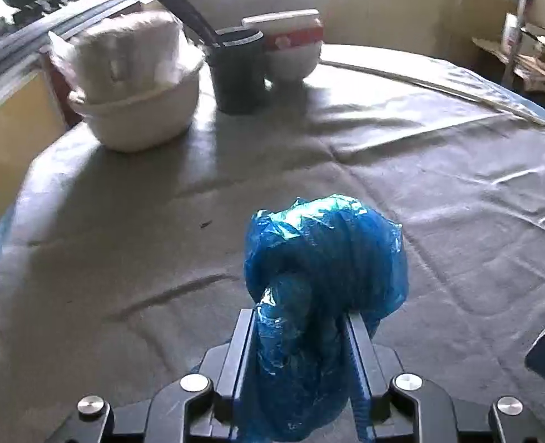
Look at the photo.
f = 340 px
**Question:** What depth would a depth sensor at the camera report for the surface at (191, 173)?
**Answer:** 353mm

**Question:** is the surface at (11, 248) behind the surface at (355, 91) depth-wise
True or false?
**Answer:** False

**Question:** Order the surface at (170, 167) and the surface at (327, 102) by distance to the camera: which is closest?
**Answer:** The surface at (170, 167)

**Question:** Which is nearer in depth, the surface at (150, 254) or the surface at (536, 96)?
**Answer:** The surface at (150, 254)

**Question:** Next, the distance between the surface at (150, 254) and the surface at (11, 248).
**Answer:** 181mm

